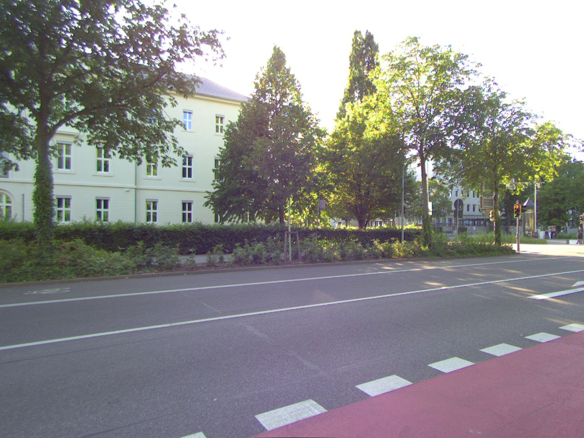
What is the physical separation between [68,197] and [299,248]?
2156 centimetres

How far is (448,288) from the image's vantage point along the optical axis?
813 centimetres

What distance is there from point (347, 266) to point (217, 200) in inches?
520

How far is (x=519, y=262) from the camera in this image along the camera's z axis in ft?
47.0

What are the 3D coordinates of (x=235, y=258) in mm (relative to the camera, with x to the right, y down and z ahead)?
(-2237, 1507, 14261)

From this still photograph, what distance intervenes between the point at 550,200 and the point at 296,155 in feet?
179

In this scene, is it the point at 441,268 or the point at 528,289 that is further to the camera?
the point at 441,268

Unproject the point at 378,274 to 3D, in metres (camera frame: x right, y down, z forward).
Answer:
(2.61, 1.61, 10.81)

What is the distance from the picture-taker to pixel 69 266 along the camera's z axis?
10.8 metres

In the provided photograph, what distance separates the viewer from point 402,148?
824 inches

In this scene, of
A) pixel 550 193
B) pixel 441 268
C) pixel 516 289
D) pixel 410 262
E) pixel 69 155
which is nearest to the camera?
pixel 516 289

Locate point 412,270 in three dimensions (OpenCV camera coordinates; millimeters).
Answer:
(3973, 1628, 11776)

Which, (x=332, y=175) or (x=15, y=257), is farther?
(x=332, y=175)

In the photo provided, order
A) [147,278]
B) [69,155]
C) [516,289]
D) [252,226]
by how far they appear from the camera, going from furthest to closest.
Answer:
[69,155], [252,226], [147,278], [516,289]

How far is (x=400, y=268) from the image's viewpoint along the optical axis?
40.2 feet

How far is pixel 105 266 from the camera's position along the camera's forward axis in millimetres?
11129

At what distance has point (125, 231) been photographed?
16.8m

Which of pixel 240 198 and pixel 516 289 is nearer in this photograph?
pixel 516 289

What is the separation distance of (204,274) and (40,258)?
468 centimetres

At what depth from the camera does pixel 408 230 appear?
26404mm

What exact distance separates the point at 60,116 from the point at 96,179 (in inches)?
794

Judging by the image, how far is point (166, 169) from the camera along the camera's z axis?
3224 centimetres

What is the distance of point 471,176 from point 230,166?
15.2 metres
